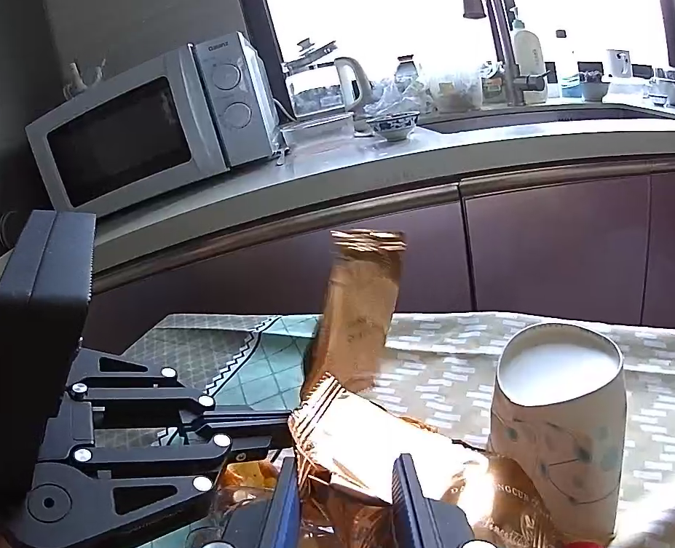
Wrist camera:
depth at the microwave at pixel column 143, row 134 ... 738 millimetres
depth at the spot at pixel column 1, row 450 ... 104 millimetres
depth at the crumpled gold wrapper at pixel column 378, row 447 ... 138 millimetres
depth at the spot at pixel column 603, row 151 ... 586 millimetres
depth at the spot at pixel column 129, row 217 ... 713 millimetres
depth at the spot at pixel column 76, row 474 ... 134 millimetres
